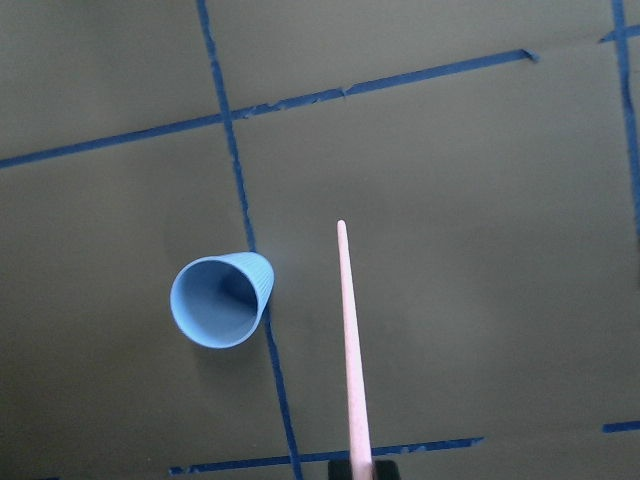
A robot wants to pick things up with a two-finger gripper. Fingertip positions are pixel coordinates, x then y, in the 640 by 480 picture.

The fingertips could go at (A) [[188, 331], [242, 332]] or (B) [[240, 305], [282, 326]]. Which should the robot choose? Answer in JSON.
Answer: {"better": "B", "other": "finger_hits_object"}

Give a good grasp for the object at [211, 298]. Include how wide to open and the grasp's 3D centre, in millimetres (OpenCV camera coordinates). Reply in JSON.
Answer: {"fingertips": [[249, 342], [250, 249]], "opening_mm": 90, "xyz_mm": [-66, 54, 431]}

